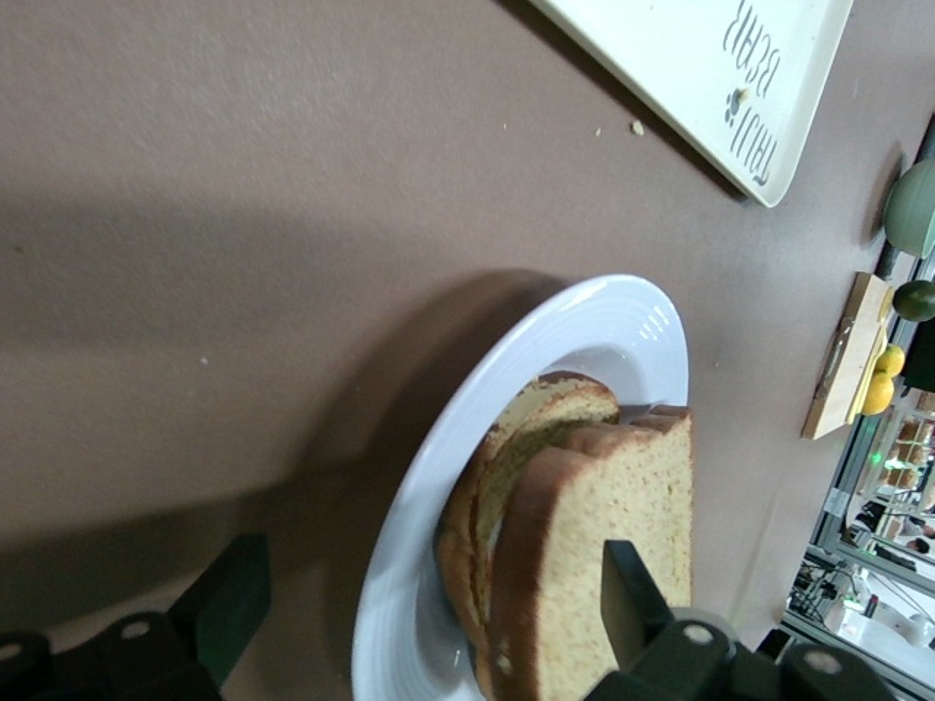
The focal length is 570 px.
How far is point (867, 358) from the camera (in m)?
0.901
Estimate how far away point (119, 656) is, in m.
0.097
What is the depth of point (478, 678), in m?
0.242
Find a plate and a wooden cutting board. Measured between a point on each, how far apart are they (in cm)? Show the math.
Plate: pixel (611, 327), depth ≈ 22.9 cm
Wooden cutting board: pixel (858, 342), depth ≈ 81.0 cm
Gap across the image ≈ 50.1 cm
Depth gap = 81.0 - 22.9 = 58.1 cm
Distance = √(gap across the image² + depth gap²) = √(50.1² + 58.1²) = 76.7 cm
